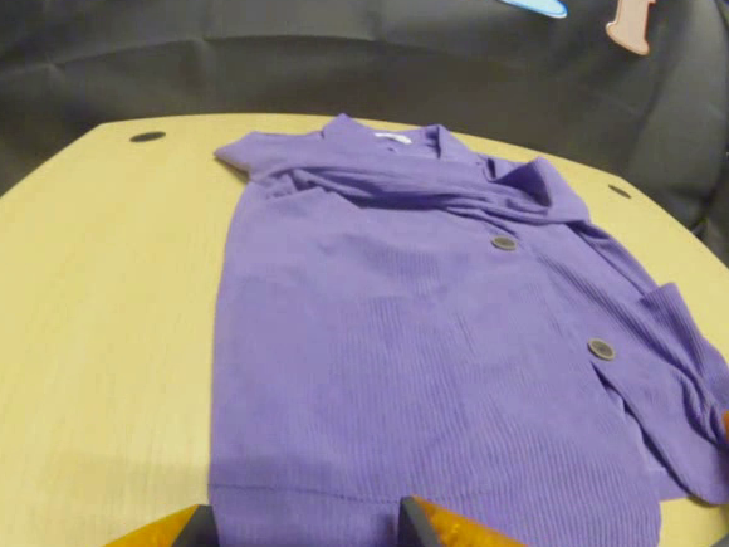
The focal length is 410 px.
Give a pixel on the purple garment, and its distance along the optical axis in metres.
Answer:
[420,384], 0.218 metres

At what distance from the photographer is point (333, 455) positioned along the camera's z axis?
6.71 inches

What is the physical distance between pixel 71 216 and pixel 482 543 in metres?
0.450

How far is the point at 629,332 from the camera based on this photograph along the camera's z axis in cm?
28.6

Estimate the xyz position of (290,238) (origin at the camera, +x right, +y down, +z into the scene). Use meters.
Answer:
(-0.058, -0.033, 0.316)

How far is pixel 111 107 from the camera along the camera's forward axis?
680 millimetres

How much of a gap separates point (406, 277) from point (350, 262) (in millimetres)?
45

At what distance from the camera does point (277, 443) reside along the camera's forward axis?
0.169m

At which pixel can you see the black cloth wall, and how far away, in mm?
(282, 44), 658 mm

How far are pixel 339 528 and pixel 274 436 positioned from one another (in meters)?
0.059

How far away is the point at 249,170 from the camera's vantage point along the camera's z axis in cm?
41.5

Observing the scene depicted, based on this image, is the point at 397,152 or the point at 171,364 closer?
the point at 171,364

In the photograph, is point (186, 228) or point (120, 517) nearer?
point (120, 517)

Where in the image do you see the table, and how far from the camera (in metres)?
(30,321), 0.207 metres

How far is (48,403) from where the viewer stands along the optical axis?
0.524ft

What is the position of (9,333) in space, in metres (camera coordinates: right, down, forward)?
(-0.241, 0.035, 0.193)

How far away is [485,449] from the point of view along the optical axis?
18.5 centimetres

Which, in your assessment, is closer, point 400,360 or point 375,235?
point 400,360

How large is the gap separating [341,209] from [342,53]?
0.539m

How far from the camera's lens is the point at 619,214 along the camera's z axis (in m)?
0.605
